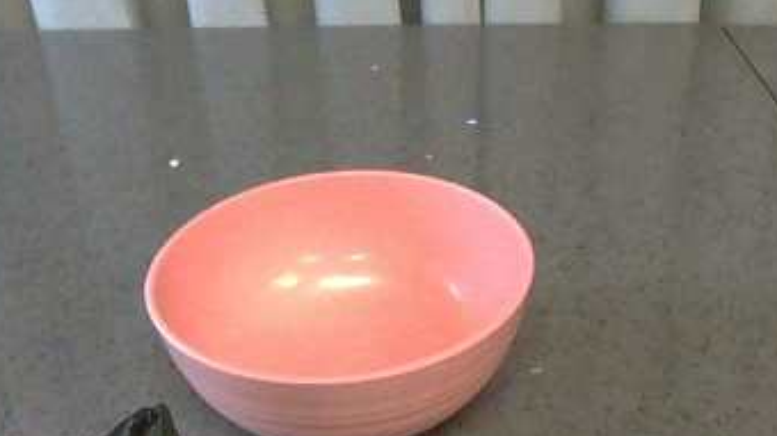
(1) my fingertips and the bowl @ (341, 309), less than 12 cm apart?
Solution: no
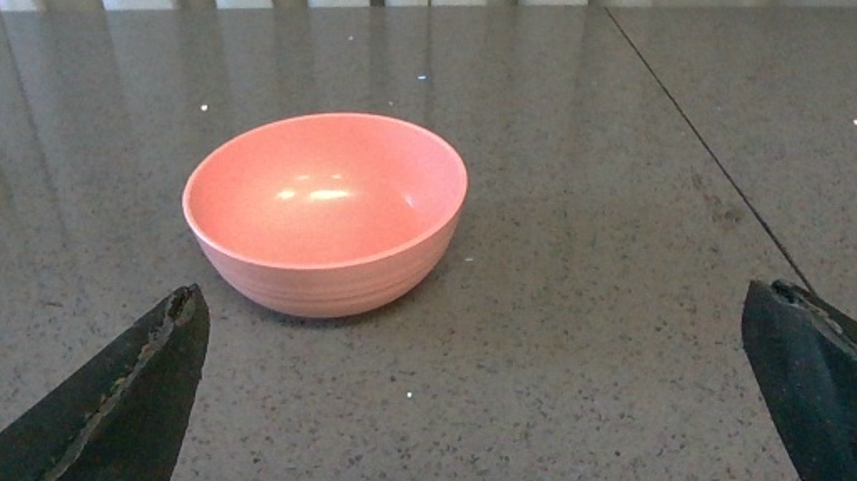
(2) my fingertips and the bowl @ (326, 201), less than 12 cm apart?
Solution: no
